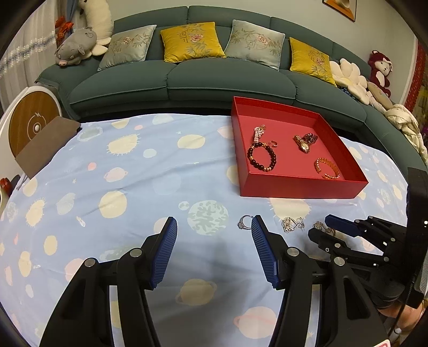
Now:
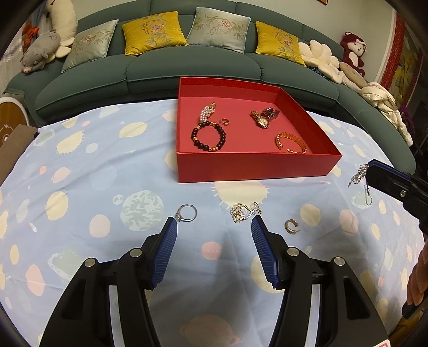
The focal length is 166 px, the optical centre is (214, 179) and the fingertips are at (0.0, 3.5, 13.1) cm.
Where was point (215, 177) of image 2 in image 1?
[270, 194]
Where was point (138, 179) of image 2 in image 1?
[203, 189]
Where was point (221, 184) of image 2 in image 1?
[274, 200]
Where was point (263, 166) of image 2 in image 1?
[309, 188]
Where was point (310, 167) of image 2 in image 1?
[342, 191]
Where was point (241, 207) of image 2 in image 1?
[290, 220]
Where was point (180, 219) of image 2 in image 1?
[243, 227]
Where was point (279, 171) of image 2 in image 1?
[318, 193]
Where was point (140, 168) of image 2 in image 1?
[204, 179]
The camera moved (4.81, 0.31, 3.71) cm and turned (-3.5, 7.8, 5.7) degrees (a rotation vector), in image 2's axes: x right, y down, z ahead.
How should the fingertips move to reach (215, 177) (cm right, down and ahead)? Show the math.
Match in image 1: (270, 194)
Lens distortion: too large to triangulate
Depth by eye ≈ 19.4 cm
Right of the camera = (x − centre x) × depth / focal length = (215 − 214) × 19.4 / 166 = 0.1 cm
Down from the camera = (y − centre y) × depth / focal length = (177 − 179) × 19.4 / 166 = -0.2 cm
From the fingertips = (right, down, depth) − fingertips = (0.1, -0.2, 19.4) − (0.0, 3.5, 13.1) = (0.1, -3.7, 6.3) cm
Between the fingers? no
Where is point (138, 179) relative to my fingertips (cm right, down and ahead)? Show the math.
Match in image 1: (203, 189)
Lens distortion: too large to triangulate
Depth by eye ≈ 19.1 cm
Right of the camera ≈ -9.4 cm
Down from the camera ≈ 0.0 cm
From the fingertips = (right, down, depth) − fingertips = (-9.4, 0.0, 19.1) − (0.0, 3.5, 13.1) = (-9.4, -3.5, 6.0) cm
Between the fingers? no
